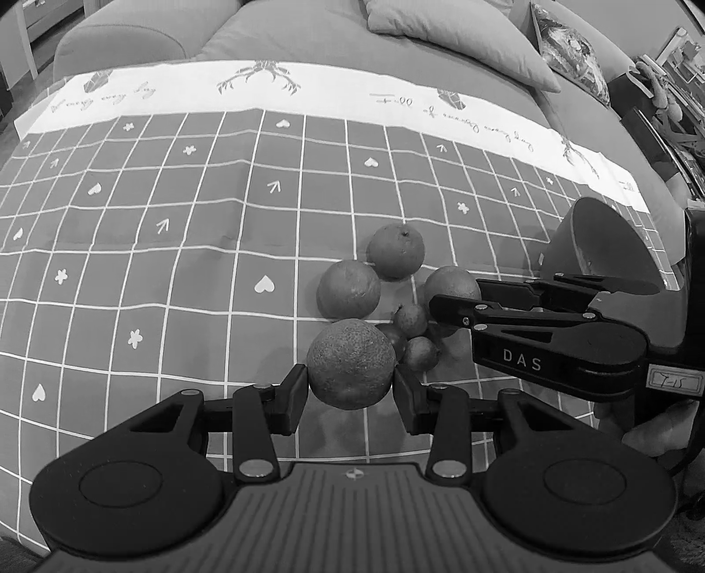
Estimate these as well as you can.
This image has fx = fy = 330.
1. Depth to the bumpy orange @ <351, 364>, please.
13.9 cm from the camera.
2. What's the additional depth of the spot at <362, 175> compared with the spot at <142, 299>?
Just about 10.3 cm.
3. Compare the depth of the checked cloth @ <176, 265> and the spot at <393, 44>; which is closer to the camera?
The nearer one is the checked cloth @ <176, 265>.
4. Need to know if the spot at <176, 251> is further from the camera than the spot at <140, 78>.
no
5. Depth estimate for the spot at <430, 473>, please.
I'd estimate 6.0 cm.
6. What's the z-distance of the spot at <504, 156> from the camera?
40.0 cm from the camera.
